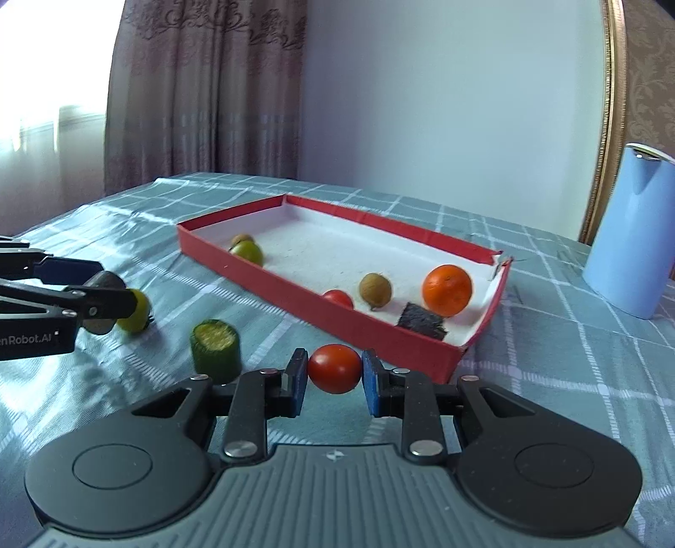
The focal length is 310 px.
[request] How far does the green cucumber stub located at (214,347) lie from the point of view of this shot?
[reply] around 17.6 centimeters
[request] Estimate the depth separation of the green fruit located at (248,251) relative to the dark chunk located at (422,322).
[reply] around 8.6 centimeters
[request] For this image, determine the depth of the brown longan located at (374,288).
[reply] around 25.8 centimeters
[request] What's the camera's distance to the spot at (447,51)?
[reply] around 85.7 centimeters
[request] Seen from the camera, which is farther off, the red cherry tomato located at (333,369) or the tray located at (321,312)?
[reply] the tray
[request] The spot at (353,126) farther than the spot at (289,388) by?
[reply] around 109.9 centimeters
